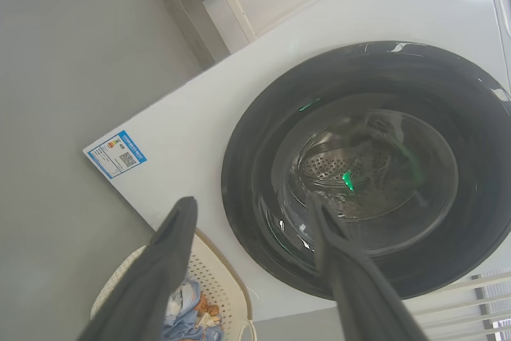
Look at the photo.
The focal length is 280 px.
distance camera the washer
Use a full sentence.

The z-distance from the camera to the washer is 17.8 in.

gripper aperture needed for the blue label? Use a full sentence.

The width across the blue label works out to 2.7 in.

Say which is more distant from the camera: the basket or the clothes. Use a full sentence.

Of the basket and the clothes, the camera is farther from the basket.

